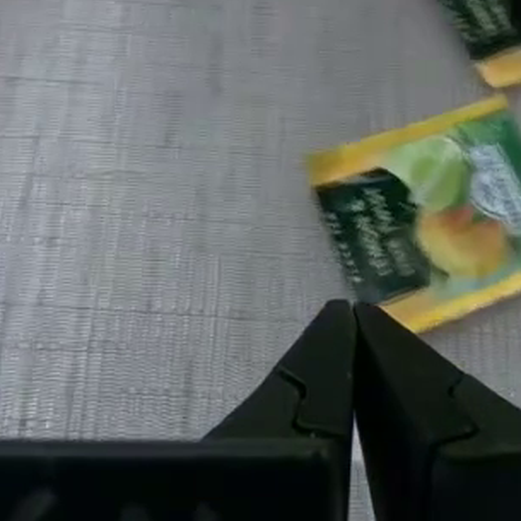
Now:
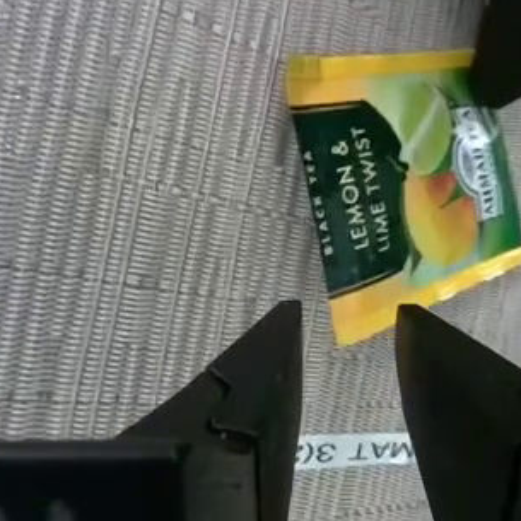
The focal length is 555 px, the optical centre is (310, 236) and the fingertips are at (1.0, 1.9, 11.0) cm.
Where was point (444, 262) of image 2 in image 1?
[475, 276]
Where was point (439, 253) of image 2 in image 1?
[468, 269]
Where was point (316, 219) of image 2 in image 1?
[344, 258]
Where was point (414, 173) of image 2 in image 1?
[428, 210]
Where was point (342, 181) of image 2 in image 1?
[362, 229]
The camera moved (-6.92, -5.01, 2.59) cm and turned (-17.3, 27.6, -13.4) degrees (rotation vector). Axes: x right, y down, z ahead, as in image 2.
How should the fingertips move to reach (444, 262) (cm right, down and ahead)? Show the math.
In image 1: (475, 276)
Lens distortion: small
Corrected for the turn = (475, 276) rotated by (17.3, -27.6, 13.4) degrees = (209, 111)
Shift in x = 209 - 444 = -235 px
Pixels from centre = 209 - 310 = -101 px
Depth = (focal length * move right - pixels from centre * move ahead) / shift = (555 * (-6.92) - (-101) * 2.59) / (-235) = (-3840.6 - (-261.59)) / (-235) = -3579.01 / (-235) = 15.2 cm
Right of the camera = (x - centre x) * depth / focal length = (444 - 310) * 15.2 / 555 = 3.7 cm
Down from the camera = (y - centre y) * depth / focal length = (262 - 236) * 15.2 / 555 = 0.7 cm
Offset = (right, down, depth) - fingertips = (3.7, 0.7, 15.2) - (1.0, 1.9, 11.0) = (2.7, -1.2, 4.2) cm
If I closed now, would that point be between the fingertips? no
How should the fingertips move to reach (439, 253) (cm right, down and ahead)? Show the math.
In image 1: (468, 269)
Lens distortion: small
Corrected for the turn = (468, 269) rotated by (17.3, -27.6, 13.4) degrees = (204, 102)
Shift in x = 204 - 439 = -235 px
Pixels from centre = 204 - 310 = -106 px
Depth = (focal length * move right - pixels from centre * move ahead) / shift = (555 * (-6.92) - (-106) * 2.59) / (-235) = (-3840.6 - (-274.54)) / (-235) = -3566.06 / (-235) = 15.2 cm
Right of the camera = (x - centre x) * depth / focal length = (439 - 310) * 15.2 / 555 = 3.5 cm
Down from the camera = (y - centre y) * depth / focal length = (253 - 236) * 15.2 / 555 = 0.5 cm
Offset = (right, down, depth) - fingertips = (3.5, 0.5, 15.2) - (1.0, 1.9, 11.0) = (2.5, -1.4, 4.2) cm
If I closed now, would that point be between the fingertips? no
